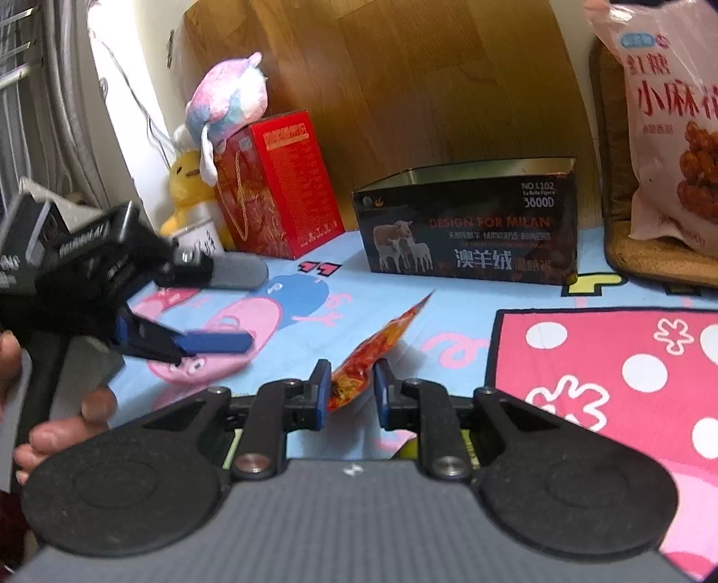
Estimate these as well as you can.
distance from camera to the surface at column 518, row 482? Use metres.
0.047
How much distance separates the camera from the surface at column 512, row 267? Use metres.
0.240
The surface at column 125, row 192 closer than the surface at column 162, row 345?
nope
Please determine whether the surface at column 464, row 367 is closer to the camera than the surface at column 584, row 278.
yep
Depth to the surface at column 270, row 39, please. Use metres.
0.426
